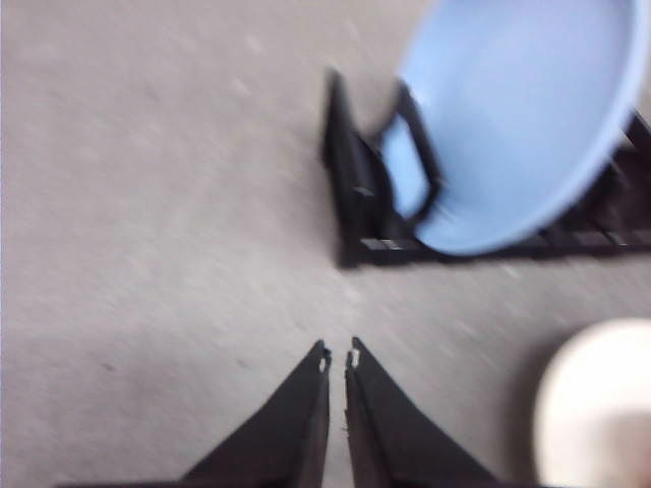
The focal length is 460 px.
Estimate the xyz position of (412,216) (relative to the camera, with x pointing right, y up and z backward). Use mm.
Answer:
(51, 19, -317)

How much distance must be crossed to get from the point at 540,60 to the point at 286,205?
19.9cm

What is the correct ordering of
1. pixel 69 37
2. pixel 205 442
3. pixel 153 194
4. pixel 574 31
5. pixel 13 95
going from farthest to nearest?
1. pixel 69 37
2. pixel 13 95
3. pixel 153 194
4. pixel 574 31
5. pixel 205 442

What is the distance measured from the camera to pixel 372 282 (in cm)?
32.3

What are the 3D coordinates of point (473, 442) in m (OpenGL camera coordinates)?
(0.076, -0.113, -0.262)

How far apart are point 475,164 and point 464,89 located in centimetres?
6.7

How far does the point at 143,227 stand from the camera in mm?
325

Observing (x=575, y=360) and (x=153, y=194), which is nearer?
(x=575, y=360)

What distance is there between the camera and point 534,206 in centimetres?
25.8

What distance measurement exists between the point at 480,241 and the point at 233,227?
0.172m

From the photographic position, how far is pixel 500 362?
297mm

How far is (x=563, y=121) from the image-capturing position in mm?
259

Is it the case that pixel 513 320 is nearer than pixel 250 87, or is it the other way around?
pixel 513 320

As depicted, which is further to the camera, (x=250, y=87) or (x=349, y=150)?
(x=250, y=87)

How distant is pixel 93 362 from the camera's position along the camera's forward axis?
0.261m

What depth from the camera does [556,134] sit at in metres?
0.262

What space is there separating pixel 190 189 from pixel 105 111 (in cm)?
12.1

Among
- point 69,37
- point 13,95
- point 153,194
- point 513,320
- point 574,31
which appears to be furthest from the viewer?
point 69,37

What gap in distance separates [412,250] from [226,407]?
0.154m

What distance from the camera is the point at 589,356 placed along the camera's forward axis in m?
0.287

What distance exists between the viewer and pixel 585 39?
0.259 metres

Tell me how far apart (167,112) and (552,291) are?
34.9 centimetres

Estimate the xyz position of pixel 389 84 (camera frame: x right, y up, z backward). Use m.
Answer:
(0.053, 0.167, -0.486)
